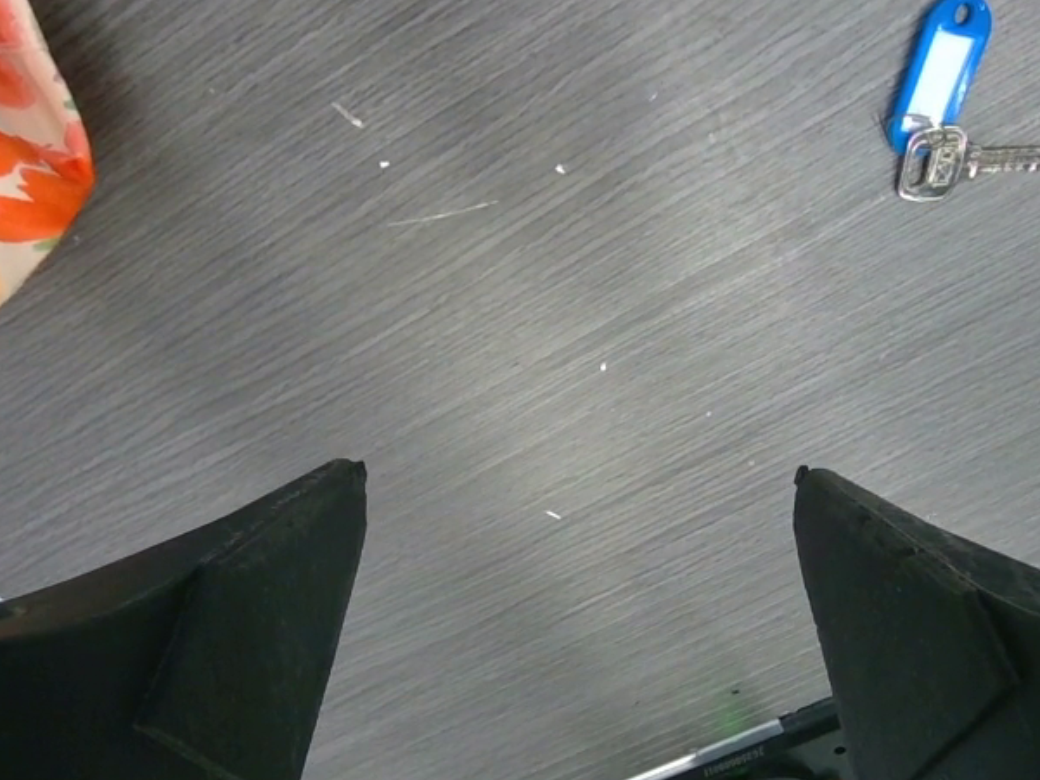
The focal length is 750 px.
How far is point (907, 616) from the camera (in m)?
0.096
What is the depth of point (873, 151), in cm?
24.3
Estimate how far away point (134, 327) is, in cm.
25.8
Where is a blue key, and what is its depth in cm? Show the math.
Location: (959, 21)
Edge pixels: (911, 64), (968, 84)
Size in the image = √((968 − 911)² + (84 − 64)²) = 60 px
Actual size ≈ 1.9 cm
Distance = focal length × actual size / size in the image = 750 × 1.9 / 60 = 23.8 cm
